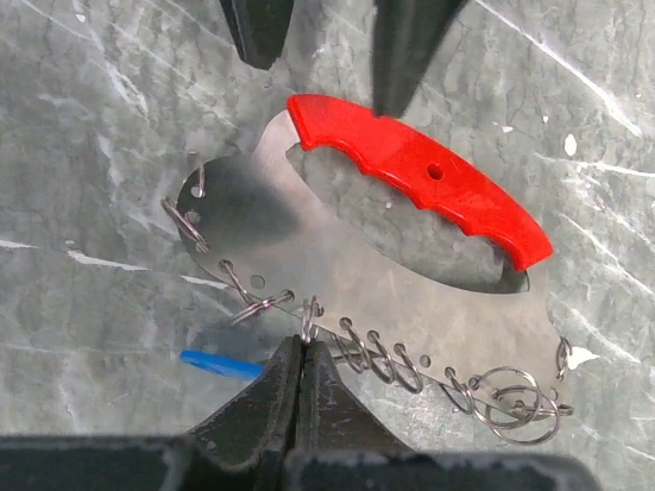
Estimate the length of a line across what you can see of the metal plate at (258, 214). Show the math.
True size ≈ 15.4 cm
Opposite edges: (203, 167), (555, 373)
Size in pixels = √((555 - 203)² + (373 - 167)²) = 408 px
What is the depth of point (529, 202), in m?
0.21
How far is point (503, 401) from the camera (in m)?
0.19
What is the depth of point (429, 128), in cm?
20.2
